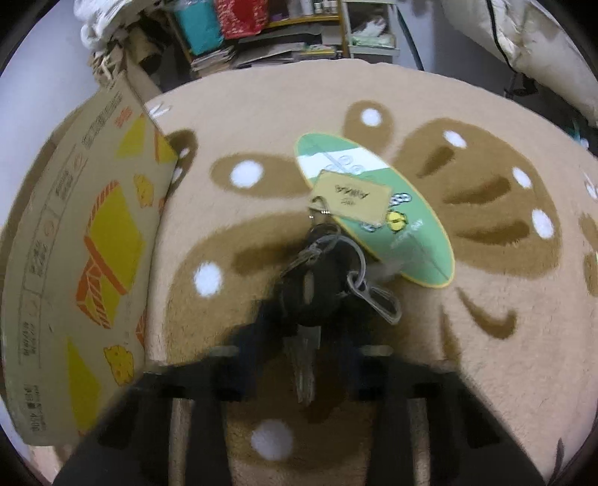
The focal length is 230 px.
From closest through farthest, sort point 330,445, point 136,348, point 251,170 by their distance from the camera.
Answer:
point 330,445, point 136,348, point 251,170

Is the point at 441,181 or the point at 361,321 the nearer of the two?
the point at 361,321

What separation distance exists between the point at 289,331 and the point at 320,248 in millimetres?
46

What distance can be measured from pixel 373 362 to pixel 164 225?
170 millimetres

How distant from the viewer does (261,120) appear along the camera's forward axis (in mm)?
196

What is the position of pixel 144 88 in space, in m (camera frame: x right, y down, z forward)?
(-0.706, -0.741, 0.691)

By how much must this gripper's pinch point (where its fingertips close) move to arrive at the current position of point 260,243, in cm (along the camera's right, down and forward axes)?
(-2.4, -4.0, 1.1)

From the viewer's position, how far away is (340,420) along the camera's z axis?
3.64 inches

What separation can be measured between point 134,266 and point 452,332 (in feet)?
0.661

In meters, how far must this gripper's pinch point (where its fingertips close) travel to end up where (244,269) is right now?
0.041

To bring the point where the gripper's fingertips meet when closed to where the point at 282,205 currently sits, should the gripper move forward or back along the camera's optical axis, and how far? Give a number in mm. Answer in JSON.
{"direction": "forward", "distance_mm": 20}

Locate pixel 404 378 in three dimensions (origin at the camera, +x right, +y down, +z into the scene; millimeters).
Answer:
(37, 45, 64)

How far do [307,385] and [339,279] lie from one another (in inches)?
2.23

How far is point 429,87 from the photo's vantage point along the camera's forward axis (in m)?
0.193

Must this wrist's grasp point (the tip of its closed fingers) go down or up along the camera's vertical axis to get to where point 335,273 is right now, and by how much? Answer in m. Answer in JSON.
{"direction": "up", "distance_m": 0.024}

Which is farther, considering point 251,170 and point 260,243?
point 251,170

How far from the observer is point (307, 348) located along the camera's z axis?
0.104 m

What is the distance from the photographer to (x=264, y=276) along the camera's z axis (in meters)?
0.131

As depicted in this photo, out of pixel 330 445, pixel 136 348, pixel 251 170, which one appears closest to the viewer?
pixel 330 445

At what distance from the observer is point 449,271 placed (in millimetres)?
112

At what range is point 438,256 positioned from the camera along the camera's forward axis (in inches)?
4.56

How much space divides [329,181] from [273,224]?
0.045 m

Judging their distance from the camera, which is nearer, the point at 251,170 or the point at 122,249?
the point at 122,249

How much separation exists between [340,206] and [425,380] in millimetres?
105

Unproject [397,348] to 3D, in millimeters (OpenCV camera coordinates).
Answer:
(52, 52, 103)

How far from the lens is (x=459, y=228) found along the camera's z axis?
0.120 metres

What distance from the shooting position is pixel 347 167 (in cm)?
14.7
